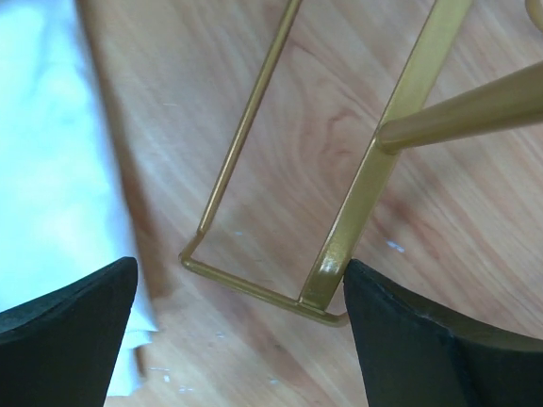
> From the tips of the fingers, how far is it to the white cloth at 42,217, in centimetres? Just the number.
10.0
